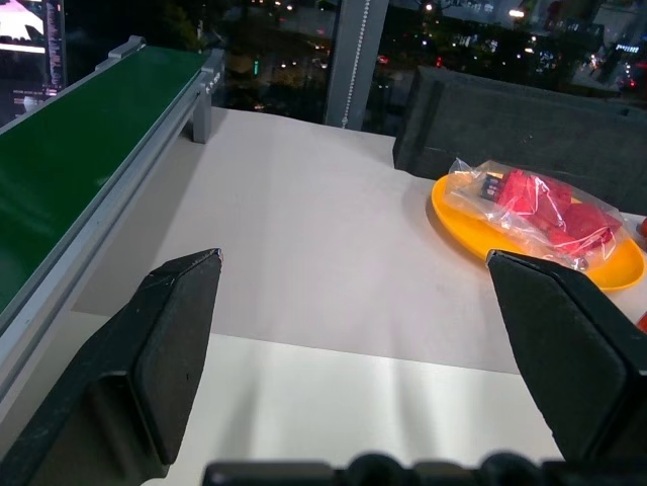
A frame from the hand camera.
Verify: pixel (142, 153) has smaller depth from the camera than pixel (604, 400).
=> no
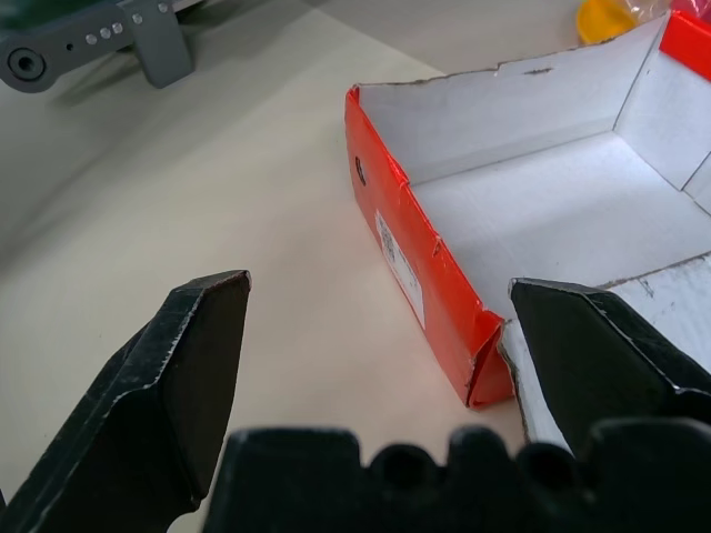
Verify: pixel (108, 98) has smaller depth from the camera than pixel (546, 151).
=> no
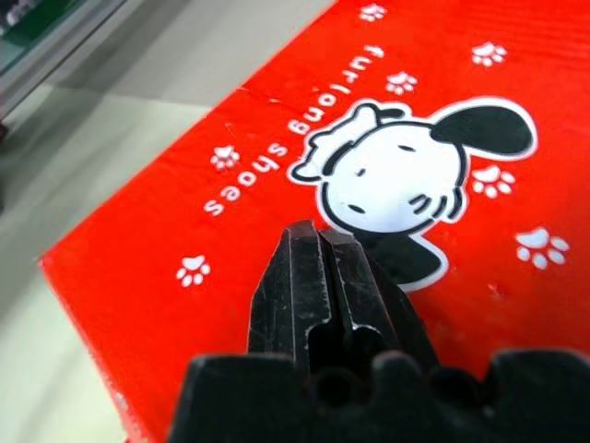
Verify: pixel (100, 193) has smaller depth from the camera than pixel (123, 329).
=> no
